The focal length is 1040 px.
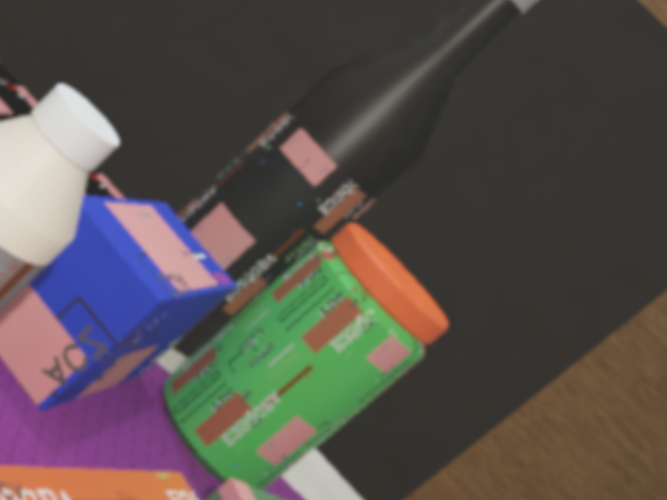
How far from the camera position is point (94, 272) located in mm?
436

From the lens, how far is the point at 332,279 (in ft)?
1.750

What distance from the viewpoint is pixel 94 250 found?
436 mm

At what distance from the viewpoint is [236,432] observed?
539mm
